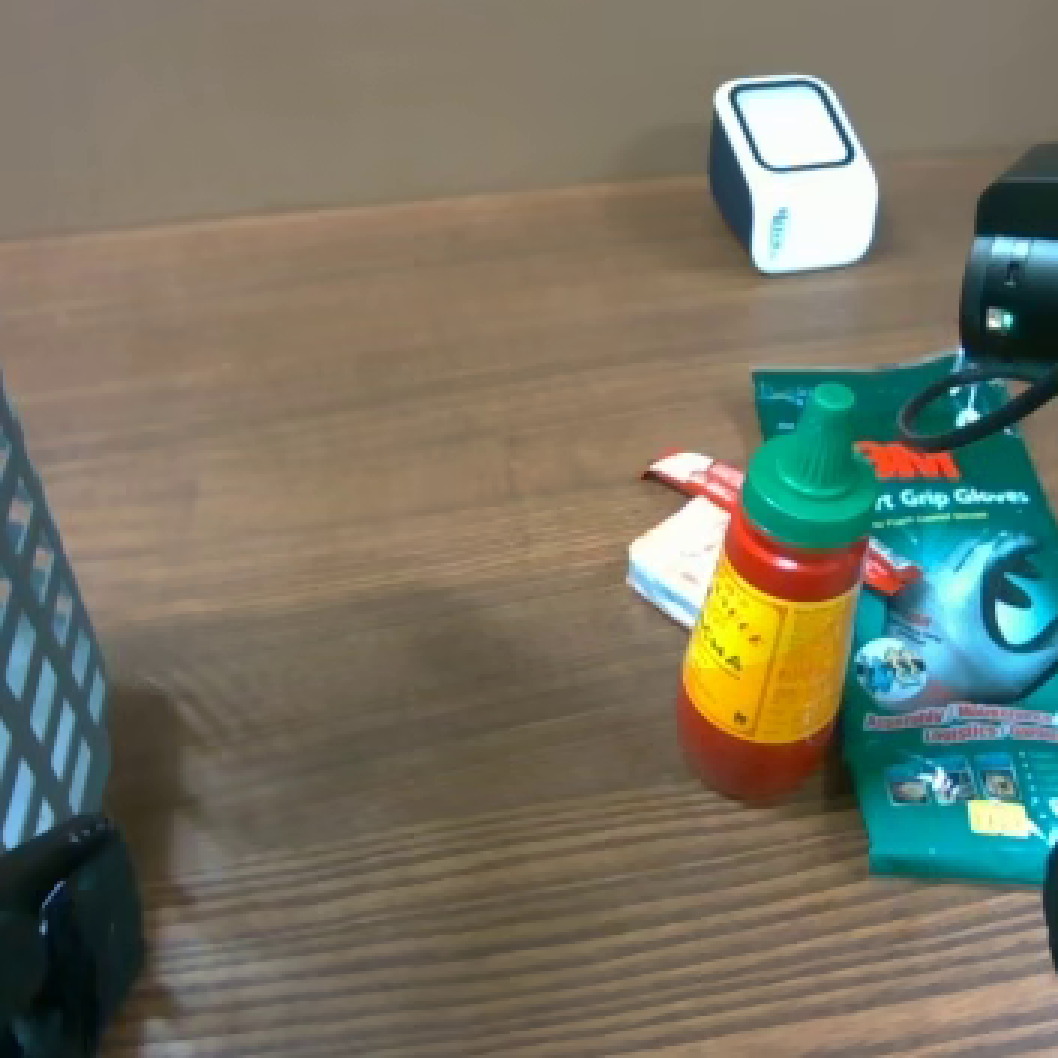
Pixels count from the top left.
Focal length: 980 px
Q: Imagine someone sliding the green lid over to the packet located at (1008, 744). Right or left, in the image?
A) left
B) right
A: B
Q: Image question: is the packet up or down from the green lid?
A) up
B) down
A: B
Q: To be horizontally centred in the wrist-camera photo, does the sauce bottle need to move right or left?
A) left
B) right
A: A
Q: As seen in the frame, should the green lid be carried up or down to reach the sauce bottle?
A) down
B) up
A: A
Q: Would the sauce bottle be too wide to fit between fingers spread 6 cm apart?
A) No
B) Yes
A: A
